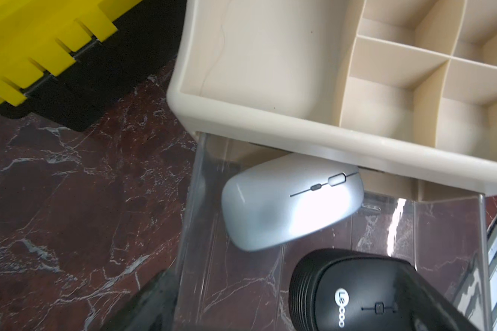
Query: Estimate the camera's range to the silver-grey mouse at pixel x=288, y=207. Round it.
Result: 18 centimetres, roughly.
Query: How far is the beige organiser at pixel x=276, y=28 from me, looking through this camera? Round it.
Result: Maybe 17 centimetres.
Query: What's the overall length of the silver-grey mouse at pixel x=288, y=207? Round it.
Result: Around 11 centimetres long.
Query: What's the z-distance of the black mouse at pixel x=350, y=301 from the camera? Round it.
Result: Maybe 16 centimetres.
